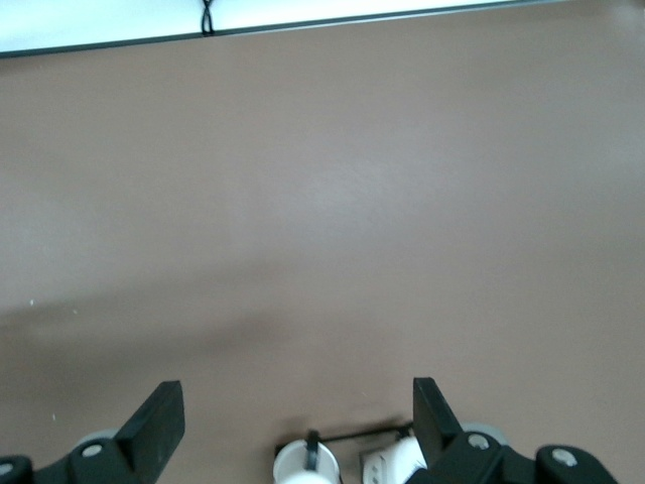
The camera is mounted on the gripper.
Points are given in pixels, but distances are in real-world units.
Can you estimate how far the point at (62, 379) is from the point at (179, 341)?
approximately 0.192 m

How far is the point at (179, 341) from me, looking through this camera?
approximately 0.616 m

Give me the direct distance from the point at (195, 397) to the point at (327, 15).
approximately 0.637 m

